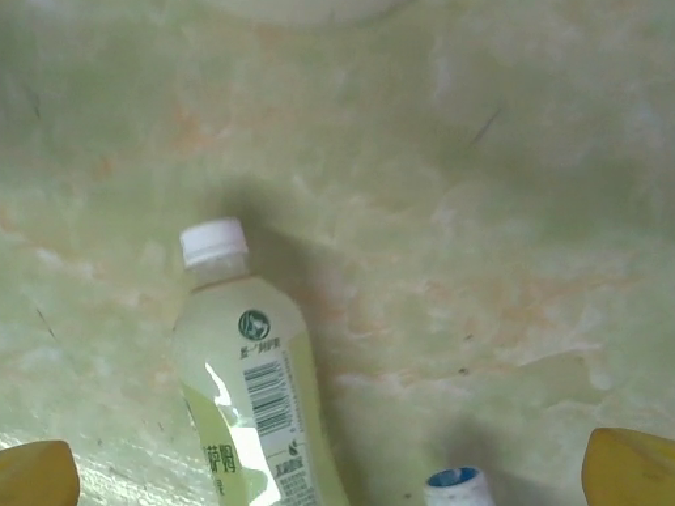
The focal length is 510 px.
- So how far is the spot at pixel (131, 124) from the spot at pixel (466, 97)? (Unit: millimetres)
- Around 186 mm.
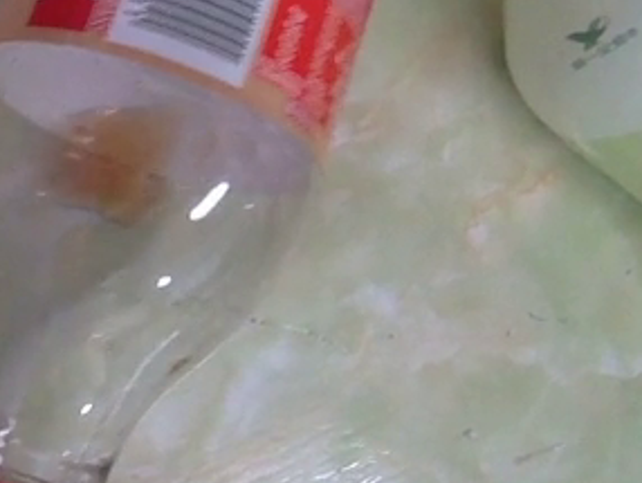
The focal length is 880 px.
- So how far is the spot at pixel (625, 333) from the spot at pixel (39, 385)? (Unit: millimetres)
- Around 164 mm.
